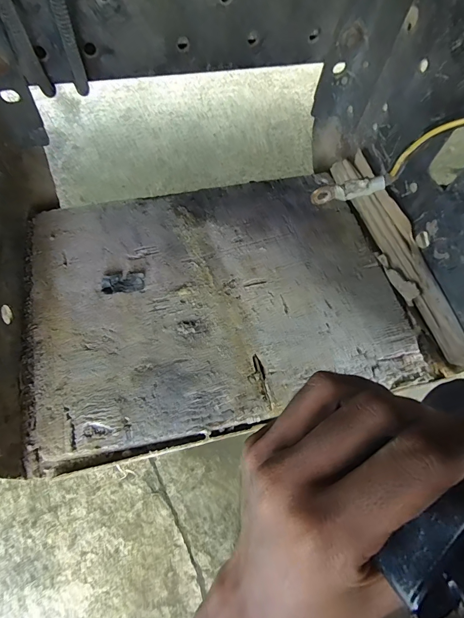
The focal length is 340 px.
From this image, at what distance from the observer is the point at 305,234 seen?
35.8 centimetres

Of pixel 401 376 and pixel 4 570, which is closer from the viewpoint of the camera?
pixel 401 376

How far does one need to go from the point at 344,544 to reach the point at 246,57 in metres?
0.395

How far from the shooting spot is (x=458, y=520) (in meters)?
0.111

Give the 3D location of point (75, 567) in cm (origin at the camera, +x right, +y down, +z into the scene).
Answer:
(-24.9, 41.1, 51.0)

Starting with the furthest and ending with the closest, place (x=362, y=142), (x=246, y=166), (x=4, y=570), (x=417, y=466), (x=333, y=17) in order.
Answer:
1. (x=246, y=166)
2. (x=4, y=570)
3. (x=362, y=142)
4. (x=333, y=17)
5. (x=417, y=466)

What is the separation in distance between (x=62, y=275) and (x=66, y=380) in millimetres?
102

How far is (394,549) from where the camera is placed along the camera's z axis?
4.70 inches

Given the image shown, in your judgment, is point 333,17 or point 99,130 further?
point 99,130

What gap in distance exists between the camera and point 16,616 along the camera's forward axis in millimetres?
491

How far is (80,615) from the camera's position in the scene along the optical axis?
1.607ft

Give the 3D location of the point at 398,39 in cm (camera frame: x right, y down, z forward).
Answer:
(14.9, -24.3, 31.9)

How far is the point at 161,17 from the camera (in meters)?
0.290

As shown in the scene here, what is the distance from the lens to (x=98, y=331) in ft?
0.907

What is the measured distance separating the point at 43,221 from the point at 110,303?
12.5cm

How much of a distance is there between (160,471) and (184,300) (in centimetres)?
43.3

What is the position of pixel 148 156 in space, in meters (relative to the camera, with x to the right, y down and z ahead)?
(-0.261, -0.471, 1.034)

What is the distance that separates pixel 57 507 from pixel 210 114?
1.219 meters

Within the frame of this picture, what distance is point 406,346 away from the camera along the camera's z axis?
0.303 m

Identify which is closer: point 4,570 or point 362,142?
point 362,142

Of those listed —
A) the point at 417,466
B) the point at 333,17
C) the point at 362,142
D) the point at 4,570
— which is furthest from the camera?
the point at 4,570

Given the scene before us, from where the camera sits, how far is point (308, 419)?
0.156 meters

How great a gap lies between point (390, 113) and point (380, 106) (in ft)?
0.057
